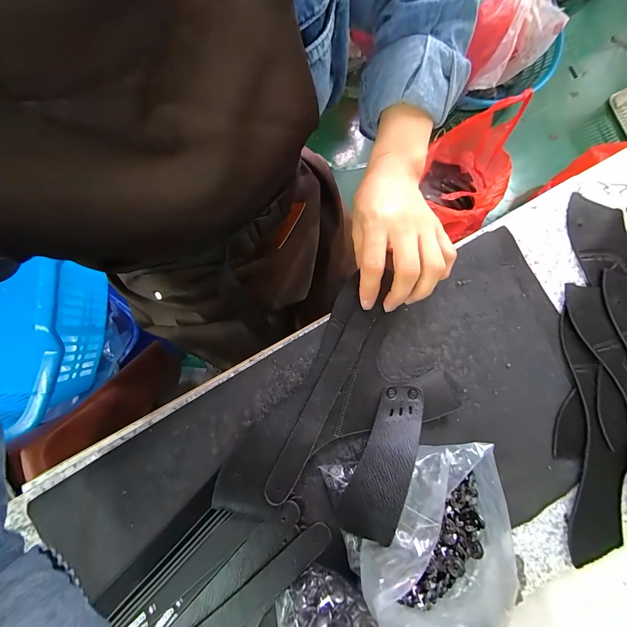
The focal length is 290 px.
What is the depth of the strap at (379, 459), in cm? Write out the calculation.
Endpoints: (410, 385), (359, 537)
Physical size ≈ 12.6 cm
Size in the image = √((410 − 359)² + (537 − 385)²) = 160 px
Distance from the camera = focal length × physical size / size in the image = 290 × 12.6 / 160 = 22.8 cm
